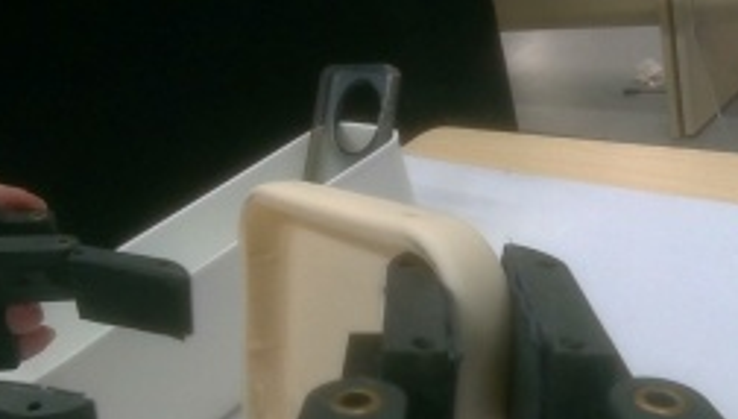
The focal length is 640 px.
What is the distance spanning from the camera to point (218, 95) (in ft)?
3.48

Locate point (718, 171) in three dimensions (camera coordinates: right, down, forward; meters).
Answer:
(0.263, -0.029, 0.463)

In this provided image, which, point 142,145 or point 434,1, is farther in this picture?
point 434,1

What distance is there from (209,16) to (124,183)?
0.29 meters

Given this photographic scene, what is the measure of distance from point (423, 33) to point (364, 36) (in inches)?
5.95

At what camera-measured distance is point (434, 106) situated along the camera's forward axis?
1.38 meters

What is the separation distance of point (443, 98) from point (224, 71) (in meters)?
0.51

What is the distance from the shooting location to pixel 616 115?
209.9cm

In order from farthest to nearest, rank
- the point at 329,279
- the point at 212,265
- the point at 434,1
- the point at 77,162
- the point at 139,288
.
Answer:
the point at 434,1 > the point at 77,162 > the point at 212,265 > the point at 139,288 > the point at 329,279

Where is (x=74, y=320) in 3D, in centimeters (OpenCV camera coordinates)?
(-17.9, 6.9, 39.8)

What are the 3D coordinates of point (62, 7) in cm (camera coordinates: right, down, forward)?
(-41.1, -27.1, 90.7)

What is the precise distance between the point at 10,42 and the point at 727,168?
860 millimetres

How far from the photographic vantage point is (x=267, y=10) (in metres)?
1.10

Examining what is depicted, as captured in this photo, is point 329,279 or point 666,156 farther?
point 666,156

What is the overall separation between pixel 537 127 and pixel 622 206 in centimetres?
185.6

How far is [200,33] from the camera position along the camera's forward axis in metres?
1.03

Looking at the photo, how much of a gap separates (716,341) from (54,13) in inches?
35.62

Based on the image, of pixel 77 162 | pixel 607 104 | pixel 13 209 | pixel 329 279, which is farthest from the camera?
pixel 607 104

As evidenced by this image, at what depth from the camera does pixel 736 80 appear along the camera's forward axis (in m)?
1.91

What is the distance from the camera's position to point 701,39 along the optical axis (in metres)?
1.74

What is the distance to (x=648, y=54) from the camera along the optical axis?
245.2 centimetres

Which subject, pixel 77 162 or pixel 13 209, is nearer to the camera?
pixel 13 209

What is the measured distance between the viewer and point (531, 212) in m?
0.46
